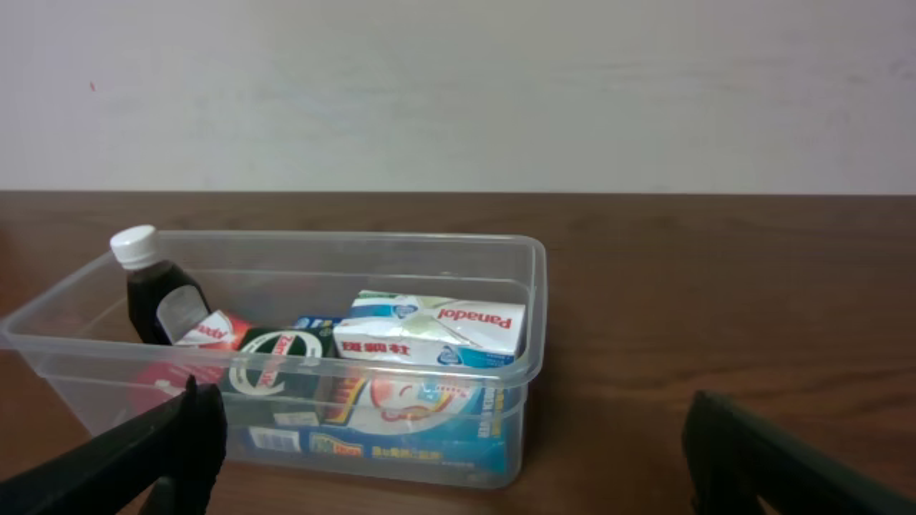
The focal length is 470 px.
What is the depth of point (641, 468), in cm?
26.5
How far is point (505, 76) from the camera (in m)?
0.542
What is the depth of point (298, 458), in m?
0.282
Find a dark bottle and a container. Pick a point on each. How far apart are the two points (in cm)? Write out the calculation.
Dark bottle: at (166, 302), depth ≈ 33.6 cm
Container: at (275, 276), depth ≈ 36.0 cm
Offset in the image plane ≈ 7.3 cm
Depth offset = 36.0 - 33.6 = 2.4 cm
Total distance = √(offset in the image plane² + depth offset²) = √(7.3² + 2.4²) = 7.7 cm
